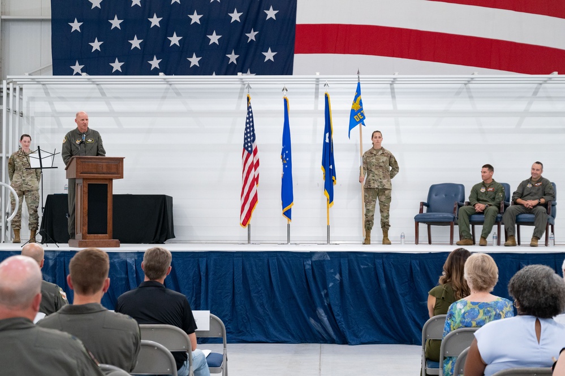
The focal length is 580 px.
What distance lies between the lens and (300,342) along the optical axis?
6410mm

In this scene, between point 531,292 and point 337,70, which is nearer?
point 531,292

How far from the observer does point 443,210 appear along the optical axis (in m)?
8.95

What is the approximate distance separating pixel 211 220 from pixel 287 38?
10.7 ft

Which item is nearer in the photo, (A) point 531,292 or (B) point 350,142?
(A) point 531,292

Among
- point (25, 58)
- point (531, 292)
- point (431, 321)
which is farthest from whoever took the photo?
point (25, 58)

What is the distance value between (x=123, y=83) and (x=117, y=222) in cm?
244

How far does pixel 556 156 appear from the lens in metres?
9.50

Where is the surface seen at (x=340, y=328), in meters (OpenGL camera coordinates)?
(0.63, -1.53, -6.34)

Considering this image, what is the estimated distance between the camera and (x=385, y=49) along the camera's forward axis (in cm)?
975

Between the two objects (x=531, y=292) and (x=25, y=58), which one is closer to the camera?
(x=531, y=292)

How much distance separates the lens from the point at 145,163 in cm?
982

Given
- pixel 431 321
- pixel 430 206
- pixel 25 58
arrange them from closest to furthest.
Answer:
1. pixel 431 321
2. pixel 430 206
3. pixel 25 58

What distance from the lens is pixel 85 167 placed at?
267 inches

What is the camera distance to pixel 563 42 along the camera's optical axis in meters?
9.65

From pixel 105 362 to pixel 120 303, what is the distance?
3.10 ft

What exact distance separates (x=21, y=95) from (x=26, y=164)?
1.78 meters

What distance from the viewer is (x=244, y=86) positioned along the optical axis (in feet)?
32.1

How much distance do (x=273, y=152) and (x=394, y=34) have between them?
9.25ft

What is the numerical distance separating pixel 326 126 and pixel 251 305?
3.43 metres

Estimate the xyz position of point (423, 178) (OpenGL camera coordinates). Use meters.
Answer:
(2.32, 0.15, -9.61)

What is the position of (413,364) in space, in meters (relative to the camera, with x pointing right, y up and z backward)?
(1.22, -1.64, -5.42)

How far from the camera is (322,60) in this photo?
977 cm
